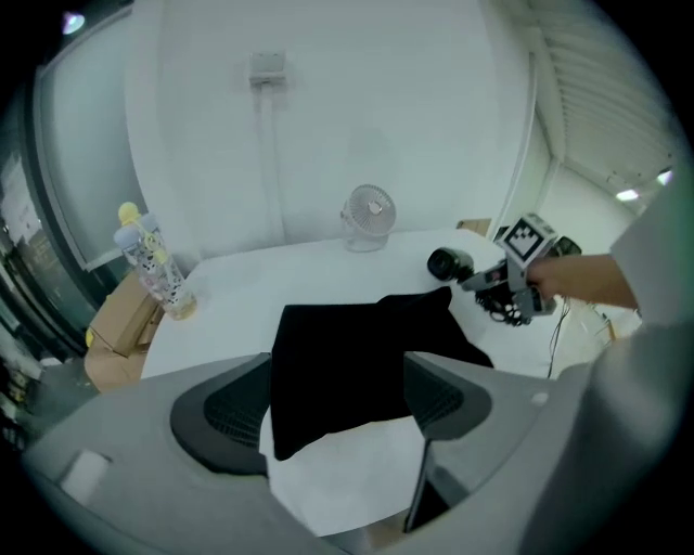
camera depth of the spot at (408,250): 493 mm
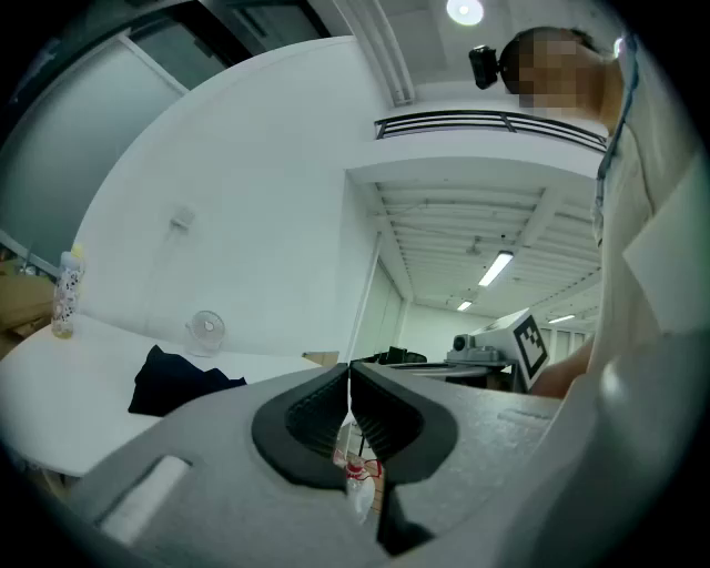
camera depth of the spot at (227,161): 600 mm
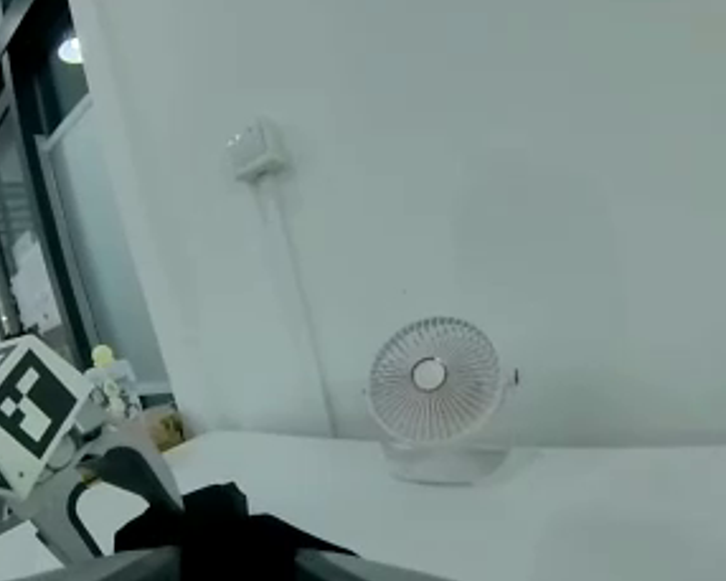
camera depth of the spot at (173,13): 656 mm
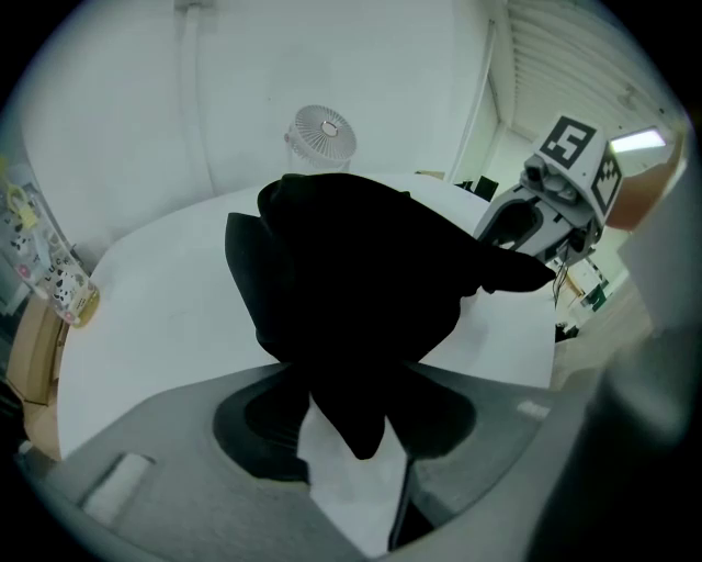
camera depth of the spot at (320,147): 263 mm
